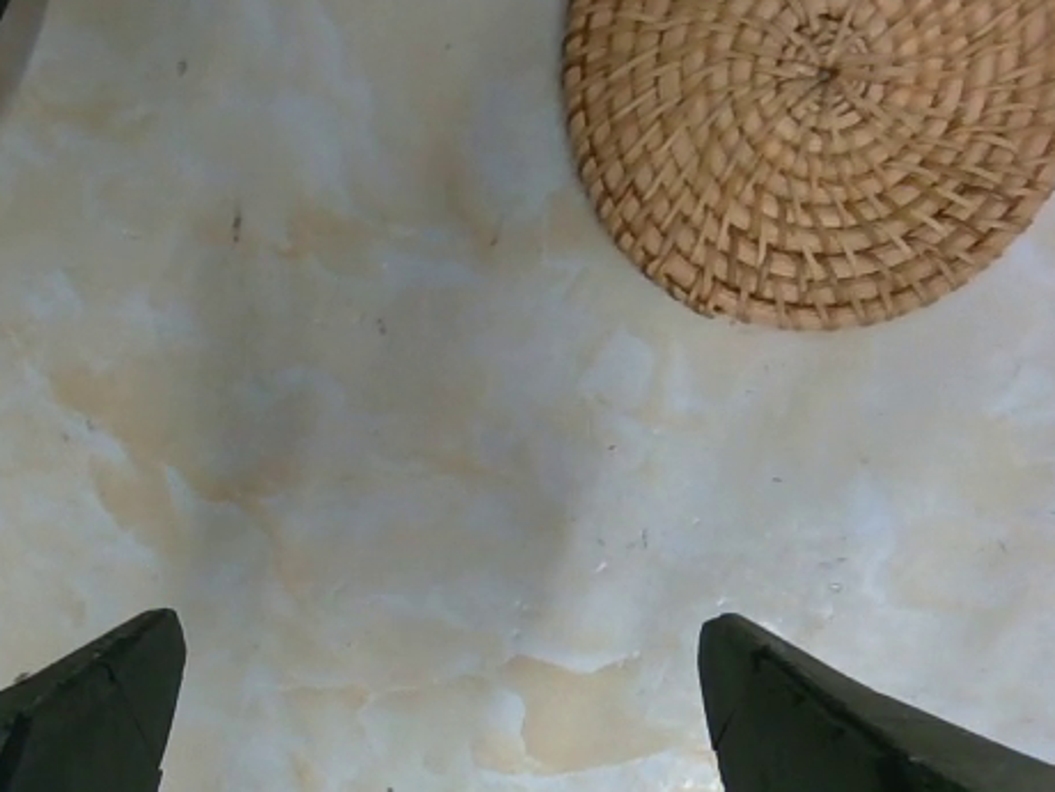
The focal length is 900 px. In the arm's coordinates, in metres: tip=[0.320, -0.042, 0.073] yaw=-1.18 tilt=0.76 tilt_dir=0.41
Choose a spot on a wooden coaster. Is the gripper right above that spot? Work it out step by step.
Wooden coaster: pixel (815, 148)
Spot straight below the gripper: (451, 580)
Gap right in the picture ≈ 0.076 m
Gap up in the picture ≈ 0.091 m
Picture right, in the arm's axes = (cos(yaw), sin(yaw)) = (cos(-1.18), sin(-1.18)) = (0.381, -0.925)
Picture up, in the arm's axes = (-sin(yaw), cos(yaw)) = (0.925, 0.381)
Move = gap right × picture right + gap up × picture up = 0.076 × (0.381, -0.925) + 0.091 × (0.925, 0.381) = (0.113, -0.036) m
Target = tip + move = (0.320, -0.042) + (0.113, -0.036) = (0.433, -0.078) m
Distance to move = √(0.113² + (-0.036)²) = 0.119 m
Lined up (within 0.02 m)? 0.119 ≥ 0.02, so no
